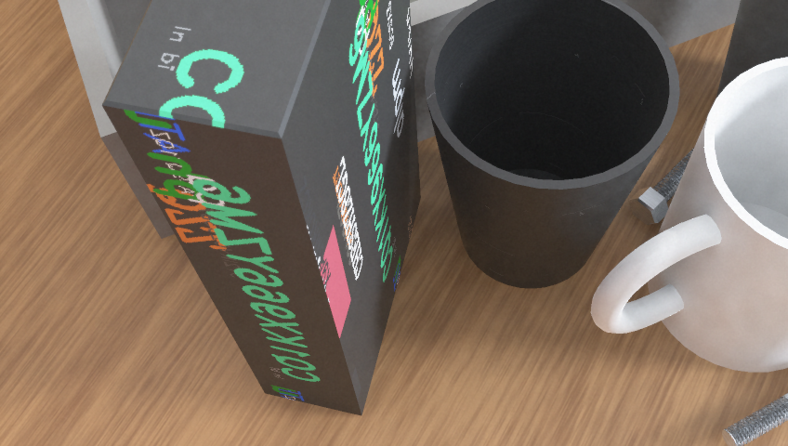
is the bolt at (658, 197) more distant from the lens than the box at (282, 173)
yes
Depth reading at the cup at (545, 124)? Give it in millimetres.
360
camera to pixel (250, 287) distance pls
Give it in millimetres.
255
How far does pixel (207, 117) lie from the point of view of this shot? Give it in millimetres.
182
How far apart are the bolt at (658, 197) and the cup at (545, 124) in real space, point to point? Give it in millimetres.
52
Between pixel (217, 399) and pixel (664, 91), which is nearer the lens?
pixel (664, 91)
